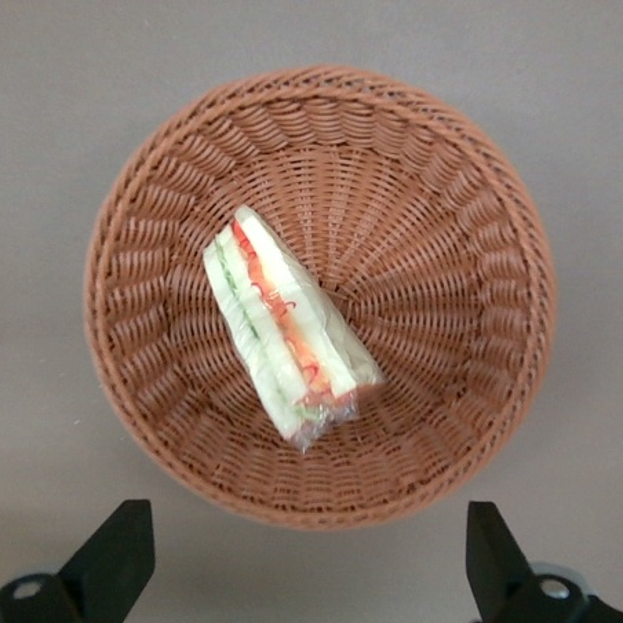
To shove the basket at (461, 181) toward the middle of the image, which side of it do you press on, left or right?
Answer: Right.
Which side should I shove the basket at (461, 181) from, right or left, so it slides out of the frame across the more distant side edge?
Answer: Right.
